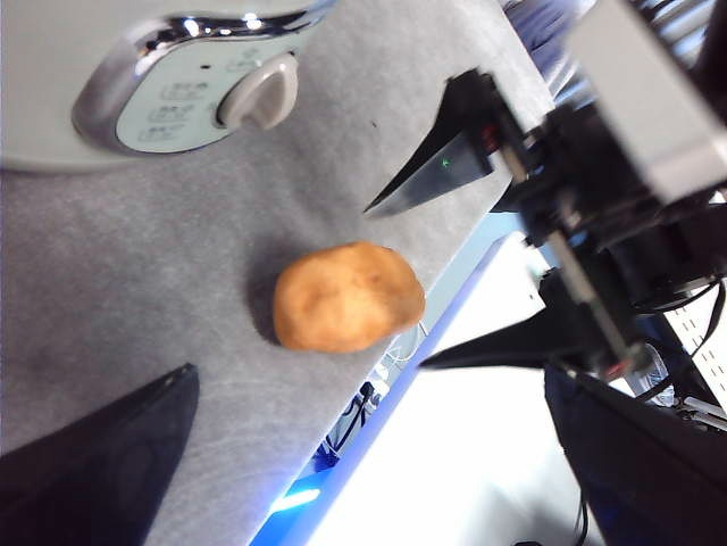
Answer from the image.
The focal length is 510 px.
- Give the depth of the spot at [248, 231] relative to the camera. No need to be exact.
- I'd estimate 29 centimeters.
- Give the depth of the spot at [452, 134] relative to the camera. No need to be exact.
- I'd estimate 26 centimeters.
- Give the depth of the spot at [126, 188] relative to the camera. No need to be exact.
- I'd estimate 25 centimeters.
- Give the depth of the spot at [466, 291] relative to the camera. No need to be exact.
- I'd estimate 44 centimeters.
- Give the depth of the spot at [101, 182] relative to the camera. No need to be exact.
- I'd estimate 24 centimeters.
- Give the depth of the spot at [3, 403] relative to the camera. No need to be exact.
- I'd estimate 18 centimeters.
